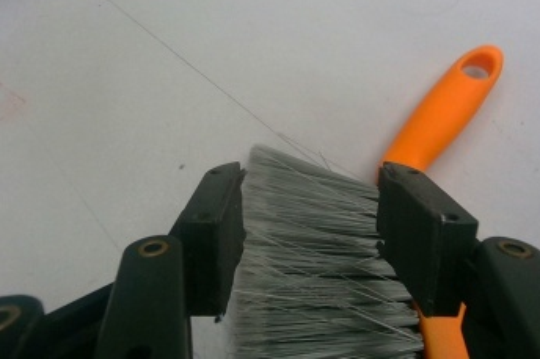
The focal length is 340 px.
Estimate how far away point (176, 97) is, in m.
0.20
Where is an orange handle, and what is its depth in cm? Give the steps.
Location: (446, 110)
Edge pixels: (425, 96), (463, 126)
Size in the image = √((463 − 425)² + (126 − 96)²) = 48 px
Actual size ≈ 2.4 cm
Distance from the camera = focal length × actual size ÷ size in the image = 340 × 2.4 ÷ 48 = 17.0 cm
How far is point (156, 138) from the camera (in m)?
0.18
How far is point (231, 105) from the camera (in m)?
0.19
